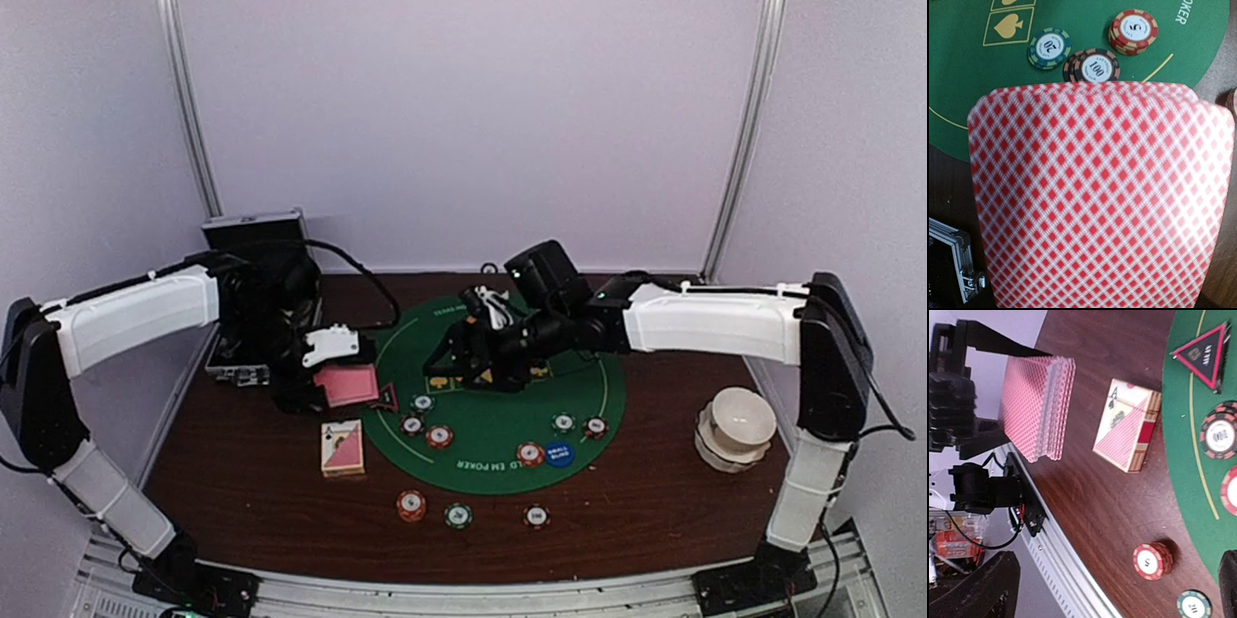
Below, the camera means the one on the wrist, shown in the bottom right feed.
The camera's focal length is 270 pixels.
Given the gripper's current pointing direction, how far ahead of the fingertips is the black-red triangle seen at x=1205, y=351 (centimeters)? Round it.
18
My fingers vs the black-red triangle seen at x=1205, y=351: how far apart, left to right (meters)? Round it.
right 0.08
